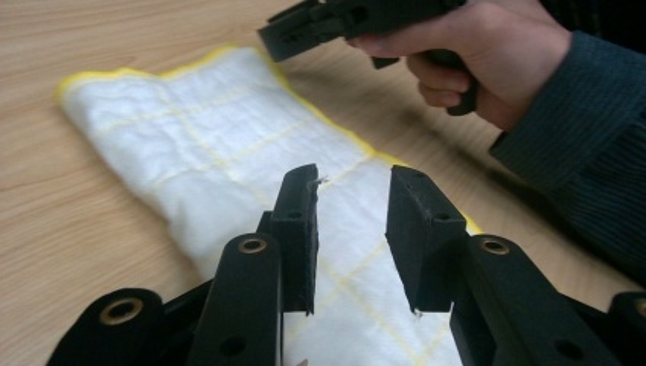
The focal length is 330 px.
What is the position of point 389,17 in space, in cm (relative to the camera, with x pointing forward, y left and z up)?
(17.4, -3.5, 8.8)

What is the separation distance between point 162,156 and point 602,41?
0.242 meters

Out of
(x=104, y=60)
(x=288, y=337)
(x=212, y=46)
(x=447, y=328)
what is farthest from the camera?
(x=212, y=46)

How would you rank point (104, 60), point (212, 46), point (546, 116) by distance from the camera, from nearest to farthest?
1. point (546, 116)
2. point (104, 60)
3. point (212, 46)

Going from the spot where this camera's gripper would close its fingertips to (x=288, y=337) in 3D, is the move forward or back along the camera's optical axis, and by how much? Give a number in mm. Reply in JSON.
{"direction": "forward", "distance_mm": 31}

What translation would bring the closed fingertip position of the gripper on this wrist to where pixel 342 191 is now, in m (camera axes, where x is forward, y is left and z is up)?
(0.085, -0.001, -0.003)

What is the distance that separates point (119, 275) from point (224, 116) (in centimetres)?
10.6

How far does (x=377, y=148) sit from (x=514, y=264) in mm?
179

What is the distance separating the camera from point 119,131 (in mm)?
167

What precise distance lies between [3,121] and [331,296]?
19.5 centimetres

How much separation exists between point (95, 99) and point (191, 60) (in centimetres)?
9.4

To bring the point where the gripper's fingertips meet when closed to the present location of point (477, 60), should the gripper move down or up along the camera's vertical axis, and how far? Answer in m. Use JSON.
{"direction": "up", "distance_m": 0.071}

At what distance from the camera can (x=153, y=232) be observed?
15.7 cm

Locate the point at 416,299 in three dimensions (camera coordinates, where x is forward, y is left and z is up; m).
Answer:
(0.081, -0.023, -0.028)

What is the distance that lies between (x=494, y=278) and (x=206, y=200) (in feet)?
0.439

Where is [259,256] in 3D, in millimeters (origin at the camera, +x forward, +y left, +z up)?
(68, 13, -15)

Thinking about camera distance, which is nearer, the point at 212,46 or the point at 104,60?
the point at 104,60

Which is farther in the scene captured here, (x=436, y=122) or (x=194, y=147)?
(x=436, y=122)

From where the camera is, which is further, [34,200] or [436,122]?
[436,122]

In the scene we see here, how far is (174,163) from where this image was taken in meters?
0.164

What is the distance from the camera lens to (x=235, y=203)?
0.546 feet

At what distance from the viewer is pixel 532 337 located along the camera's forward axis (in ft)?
0.158

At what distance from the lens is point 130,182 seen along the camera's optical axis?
0.156m

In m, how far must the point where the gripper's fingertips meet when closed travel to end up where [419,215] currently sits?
0.035

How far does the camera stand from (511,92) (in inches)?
7.60

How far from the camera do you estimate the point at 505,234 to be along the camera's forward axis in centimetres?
21.6

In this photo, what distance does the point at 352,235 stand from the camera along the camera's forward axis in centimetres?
18.3
